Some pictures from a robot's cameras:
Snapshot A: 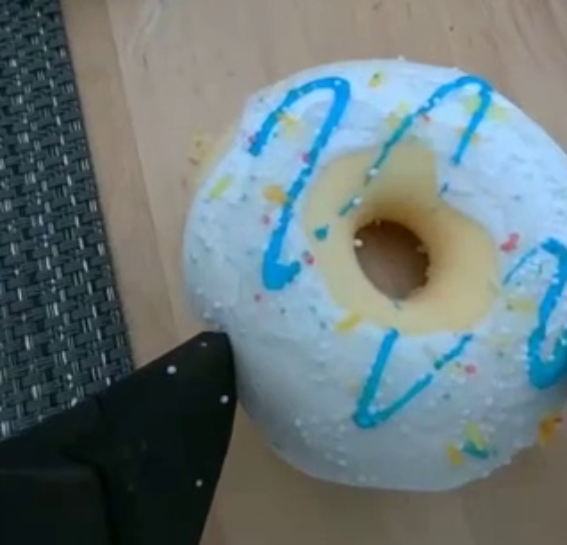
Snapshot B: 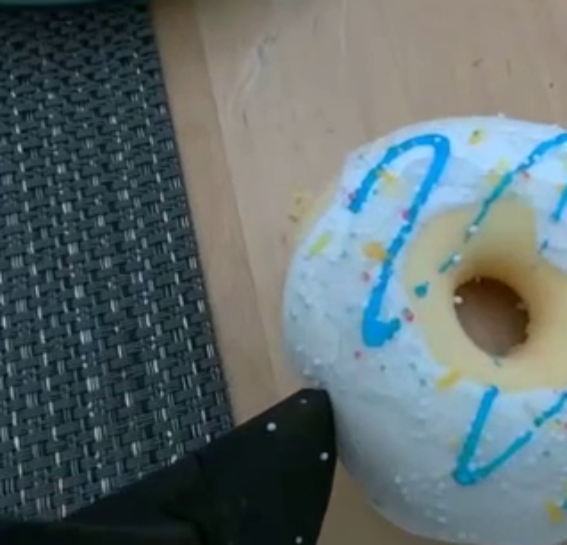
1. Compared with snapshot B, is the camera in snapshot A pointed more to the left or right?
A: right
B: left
A
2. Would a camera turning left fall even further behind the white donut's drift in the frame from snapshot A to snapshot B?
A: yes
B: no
A
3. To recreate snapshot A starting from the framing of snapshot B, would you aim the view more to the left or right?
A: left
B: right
B
